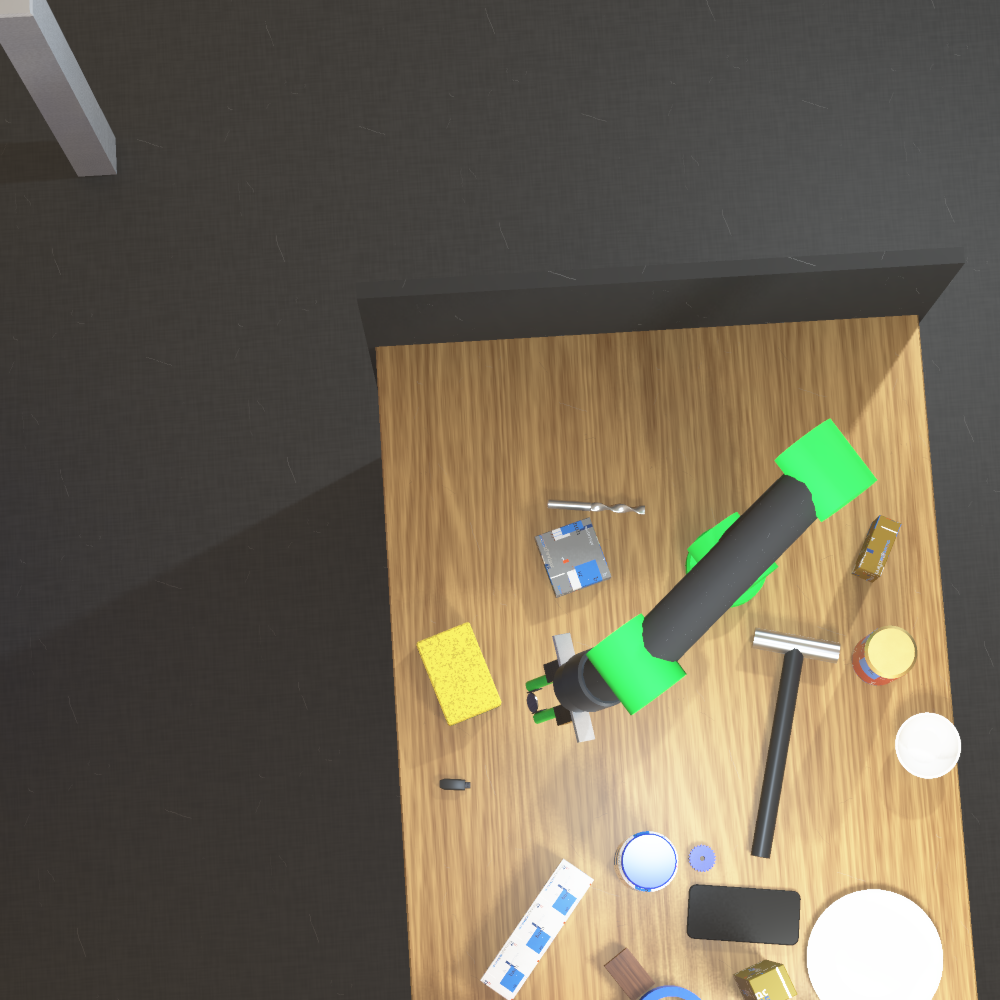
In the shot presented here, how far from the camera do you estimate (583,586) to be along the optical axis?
3.305 m

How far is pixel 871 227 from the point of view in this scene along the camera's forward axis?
4.351 metres

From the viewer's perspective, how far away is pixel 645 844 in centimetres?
313.7

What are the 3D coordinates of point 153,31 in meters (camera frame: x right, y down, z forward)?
(-0.591, -0.799, 4.398)

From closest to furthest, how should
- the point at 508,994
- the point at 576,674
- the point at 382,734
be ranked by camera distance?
the point at 576,674
the point at 508,994
the point at 382,734

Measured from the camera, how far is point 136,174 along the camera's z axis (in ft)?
14.307

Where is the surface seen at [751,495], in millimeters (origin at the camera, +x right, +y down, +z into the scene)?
(327, -6, 3349)

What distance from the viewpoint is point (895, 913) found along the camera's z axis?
3259mm

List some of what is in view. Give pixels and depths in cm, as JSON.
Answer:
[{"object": "jar", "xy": [646, 861], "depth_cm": 313.4}, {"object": "box", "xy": [876, 548], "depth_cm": 326.6}]

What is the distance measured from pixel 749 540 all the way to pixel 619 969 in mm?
668

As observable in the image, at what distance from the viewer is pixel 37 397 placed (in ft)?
14.119

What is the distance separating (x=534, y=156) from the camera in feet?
14.329

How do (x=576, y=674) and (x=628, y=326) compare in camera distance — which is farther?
(x=628, y=326)

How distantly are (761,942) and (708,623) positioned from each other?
1.848ft

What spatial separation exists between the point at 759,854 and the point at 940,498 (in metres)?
1.192

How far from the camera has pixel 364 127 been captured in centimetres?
437.4

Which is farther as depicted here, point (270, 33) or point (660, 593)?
point (270, 33)

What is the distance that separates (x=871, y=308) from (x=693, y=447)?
0.291 m
